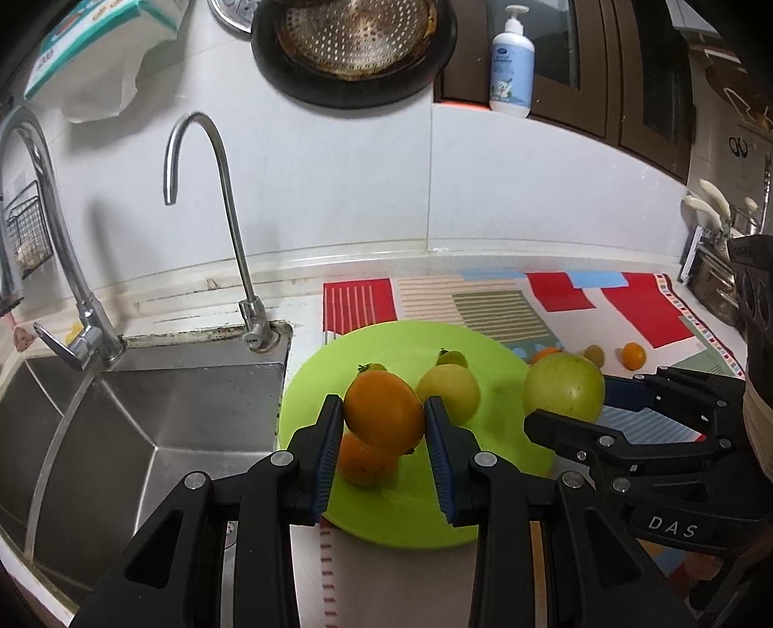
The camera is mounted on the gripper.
Query: If the camera faces along -z, as in OpenGL, which would have the larger z coordinate, the pale yellow fruit at (452,382) or the orange at (382,408)?
Result: the orange
Query: Relative to the pale yellow fruit at (452,382), does the orange at (382,408) belong to the foreground or the background of the shot?
Result: the foreground
